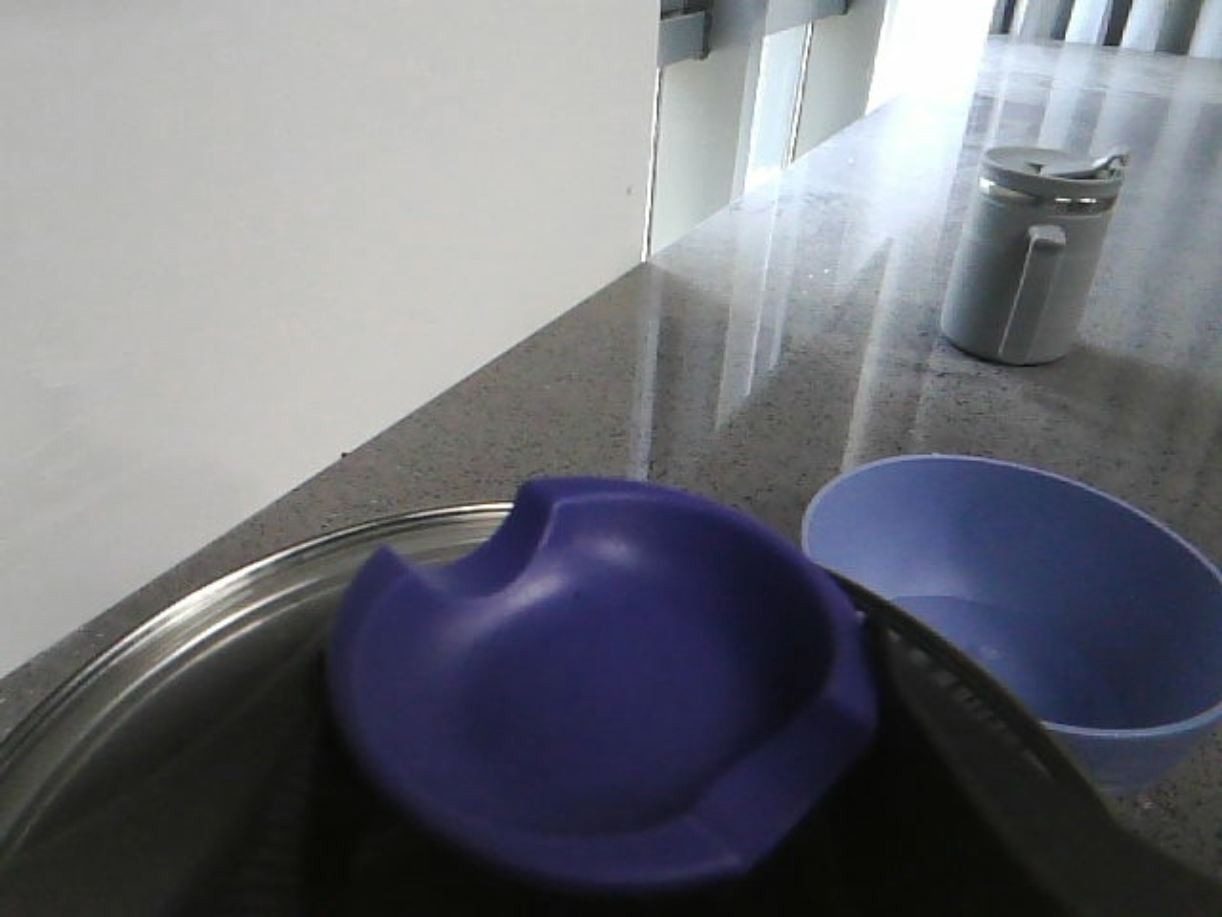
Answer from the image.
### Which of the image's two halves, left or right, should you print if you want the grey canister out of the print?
left

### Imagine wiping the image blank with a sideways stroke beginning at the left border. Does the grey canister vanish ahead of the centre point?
no

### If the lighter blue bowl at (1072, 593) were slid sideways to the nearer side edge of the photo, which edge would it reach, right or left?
right

